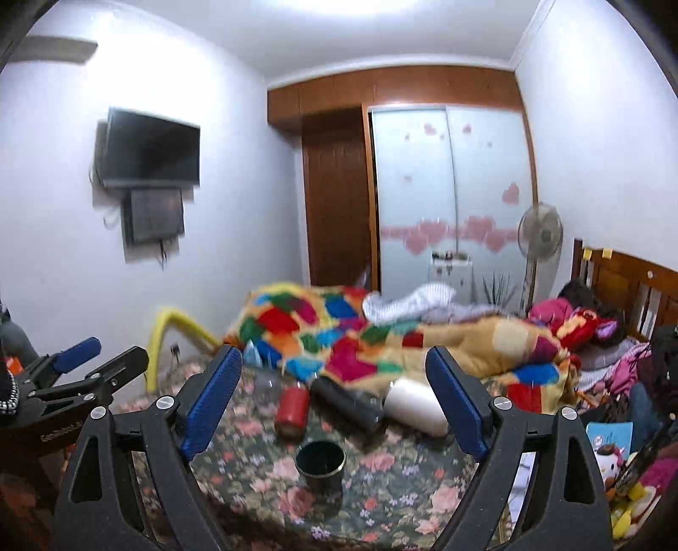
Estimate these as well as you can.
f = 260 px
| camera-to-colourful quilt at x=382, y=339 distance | 0.9 m. |
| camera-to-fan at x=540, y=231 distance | 1.3 m. |
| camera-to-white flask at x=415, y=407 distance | 0.4 m. |
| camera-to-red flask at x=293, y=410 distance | 0.4 m. |
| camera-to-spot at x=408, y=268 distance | 2.2 m. |
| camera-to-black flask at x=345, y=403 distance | 0.5 m. |
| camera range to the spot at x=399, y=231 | 2.2 m. |
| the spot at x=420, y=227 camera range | 2.1 m. |
